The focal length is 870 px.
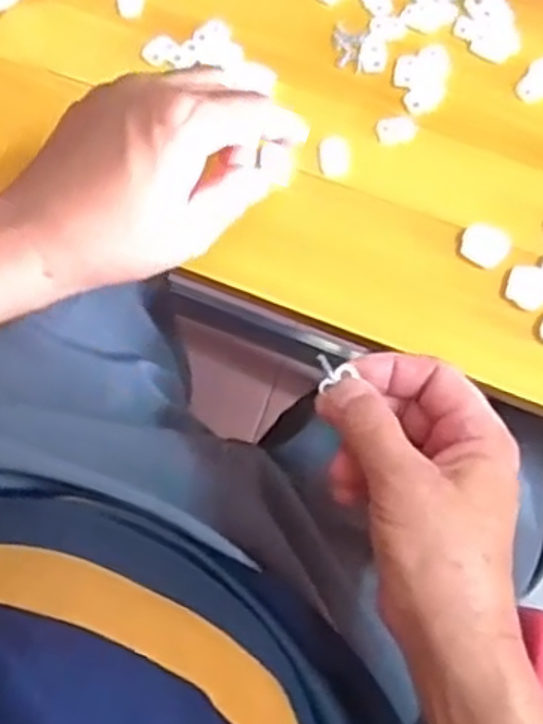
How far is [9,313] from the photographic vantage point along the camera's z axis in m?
0.35

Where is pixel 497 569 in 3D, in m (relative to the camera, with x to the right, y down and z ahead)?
(0.088, 0.081, 0.344)

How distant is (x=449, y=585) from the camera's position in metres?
0.34

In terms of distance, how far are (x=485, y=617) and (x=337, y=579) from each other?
12.1cm

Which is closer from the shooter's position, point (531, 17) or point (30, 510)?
point (30, 510)

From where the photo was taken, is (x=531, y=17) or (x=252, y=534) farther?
(x=531, y=17)

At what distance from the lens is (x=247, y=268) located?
45.1 cm

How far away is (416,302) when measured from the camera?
0.45m

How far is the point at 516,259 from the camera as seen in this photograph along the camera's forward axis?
44.6 centimetres

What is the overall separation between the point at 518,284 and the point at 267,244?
128 millimetres

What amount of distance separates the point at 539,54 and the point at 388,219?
13.5 cm

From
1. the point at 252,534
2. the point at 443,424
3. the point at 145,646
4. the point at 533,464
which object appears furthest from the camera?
the point at 533,464

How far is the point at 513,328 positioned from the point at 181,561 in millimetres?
199

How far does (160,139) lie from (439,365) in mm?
156

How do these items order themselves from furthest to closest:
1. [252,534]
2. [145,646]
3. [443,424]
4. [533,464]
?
[533,464], [252,534], [443,424], [145,646]

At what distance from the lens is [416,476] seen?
35.0 cm

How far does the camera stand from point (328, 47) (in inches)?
18.84

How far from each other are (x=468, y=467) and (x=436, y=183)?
0.17 meters

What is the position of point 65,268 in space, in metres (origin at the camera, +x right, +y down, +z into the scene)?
(-0.084, -0.038, 0.351)

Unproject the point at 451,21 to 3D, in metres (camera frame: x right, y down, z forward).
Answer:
(0.100, -0.190, 0.490)

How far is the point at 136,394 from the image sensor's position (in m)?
0.49

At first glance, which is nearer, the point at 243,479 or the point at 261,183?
the point at 261,183

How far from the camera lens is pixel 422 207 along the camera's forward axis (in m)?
0.45
